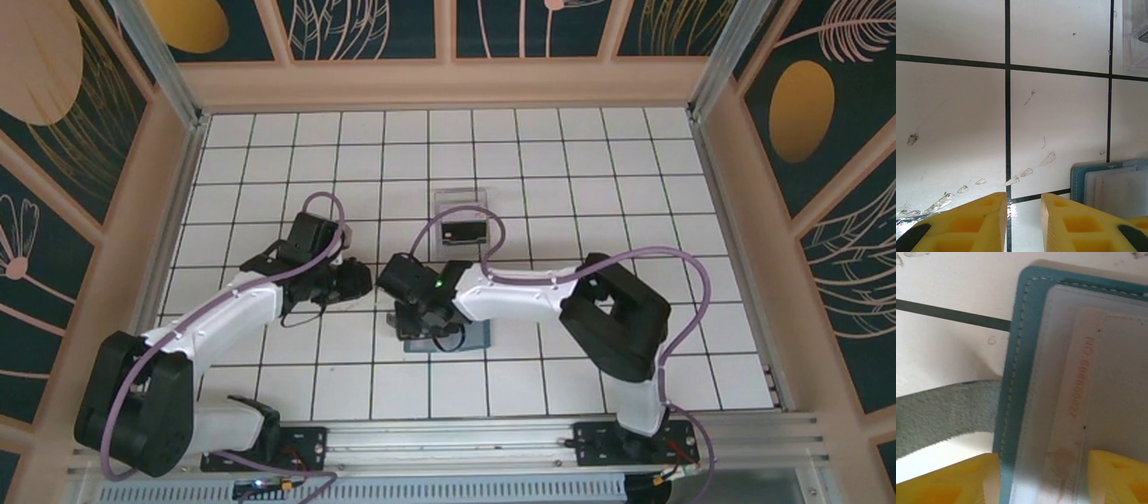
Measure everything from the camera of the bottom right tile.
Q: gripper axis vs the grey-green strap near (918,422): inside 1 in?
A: no
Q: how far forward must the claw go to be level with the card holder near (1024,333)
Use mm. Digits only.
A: 20
